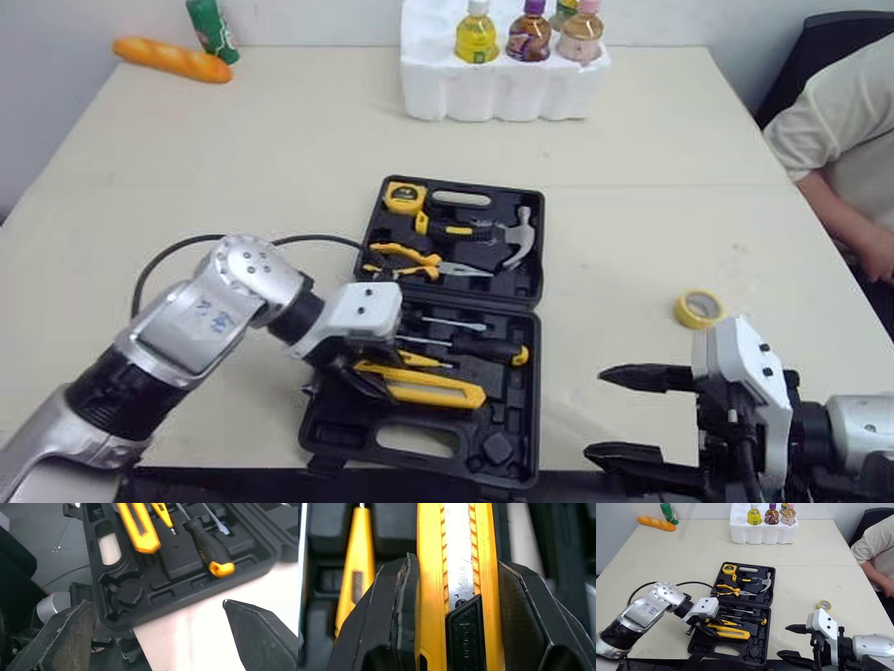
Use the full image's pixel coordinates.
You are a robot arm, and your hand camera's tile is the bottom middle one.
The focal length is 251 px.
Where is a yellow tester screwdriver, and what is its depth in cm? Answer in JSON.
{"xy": [356, 560], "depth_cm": 11.5}
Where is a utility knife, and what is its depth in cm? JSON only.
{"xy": [455, 565], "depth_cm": 9.6}
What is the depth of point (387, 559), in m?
0.123
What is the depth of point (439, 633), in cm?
8.6
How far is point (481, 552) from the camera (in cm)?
9.6
